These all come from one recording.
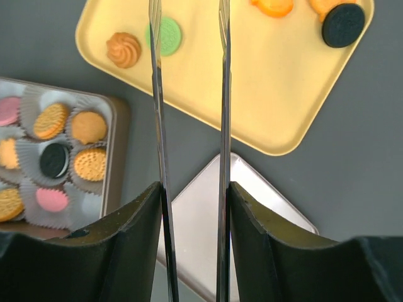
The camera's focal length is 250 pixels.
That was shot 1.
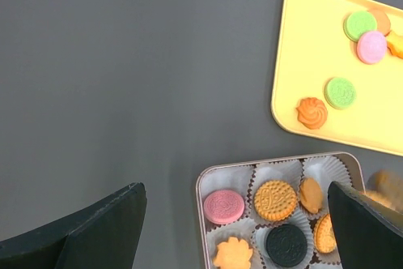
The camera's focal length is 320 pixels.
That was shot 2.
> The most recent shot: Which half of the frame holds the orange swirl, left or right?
Right
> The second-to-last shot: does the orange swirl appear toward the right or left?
Left
